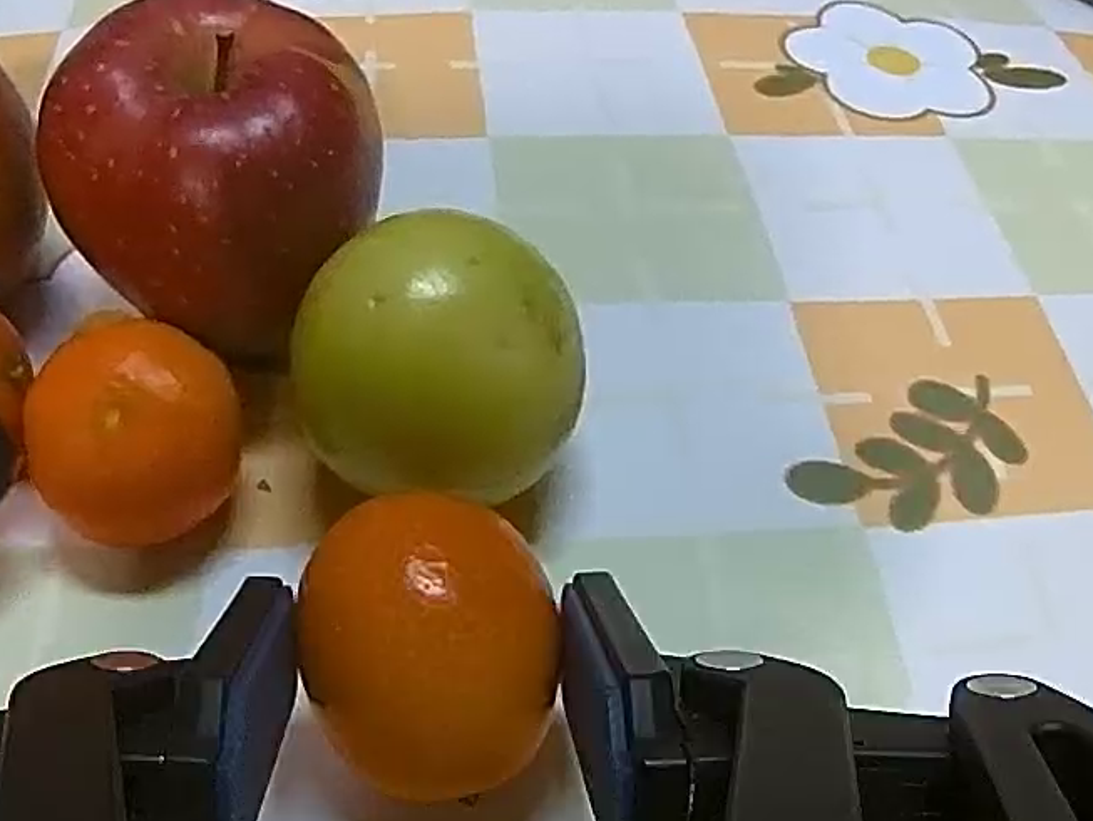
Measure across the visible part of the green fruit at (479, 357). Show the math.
Actual size ≈ 4.8 cm
Opposite edges: (291, 339), (583, 368)
Apparent size = √((583 - 291)² + (368 - 339)²) = 293 px
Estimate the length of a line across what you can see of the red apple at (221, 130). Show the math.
Actual size ≈ 6.1 cm
Opposite edges: (117, 290), (298, 14)
Apparent size = √((298 - 117)² + (290 - 14)²) = 330 px
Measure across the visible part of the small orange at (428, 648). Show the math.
Actual size ≈ 3.8 cm
Opposite edges: (428, 495), (428, 801)
Apparent size = 801 - 495 = 306 px
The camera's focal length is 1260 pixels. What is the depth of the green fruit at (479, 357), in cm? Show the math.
Depth = focal length · actual size / apparent size = 1260 · 4.8 / 293 = 20.6 cm
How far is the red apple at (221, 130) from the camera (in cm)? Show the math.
Depth = focal length · actual size / apparent size = 1260 · 6.1 / 330 = 23.3 cm
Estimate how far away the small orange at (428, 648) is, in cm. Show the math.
Depth = focal length · actual size / apparent size = 1260 · 3.8 / 306 = 15.6 cm
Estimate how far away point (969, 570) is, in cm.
20.5
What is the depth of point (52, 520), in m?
0.222
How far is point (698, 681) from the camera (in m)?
0.109
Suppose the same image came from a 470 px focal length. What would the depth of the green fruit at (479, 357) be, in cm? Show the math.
Depth = focal length · actual size / apparent size = 470 · 4.8 / 293 = 7.7 cm
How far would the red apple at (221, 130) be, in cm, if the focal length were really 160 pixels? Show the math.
Depth = focal length · actual size / apparent size = 160 · 6.1 / 330 = 3.0 cm
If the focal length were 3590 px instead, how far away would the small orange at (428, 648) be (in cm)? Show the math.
Depth = focal length · actual size / apparent size = 3590 · 3.8 / 306 = 44.6 cm
